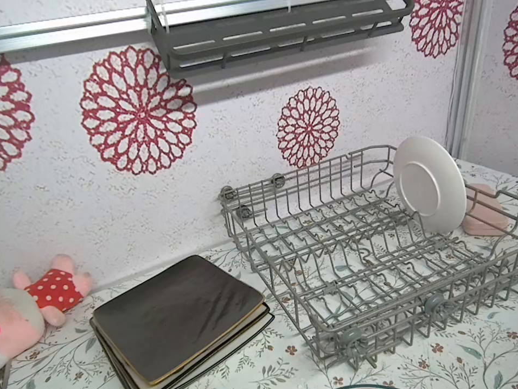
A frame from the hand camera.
**Question:** Turning the camera which way, left or right, would succeed in moving the round plate near column 429, row 183 toward the centre of the frame?
**Answer:** right

**Question:** If the camera had to face away from the round plate near column 429, row 183, which way would it rotate, left or right?
**Answer:** left

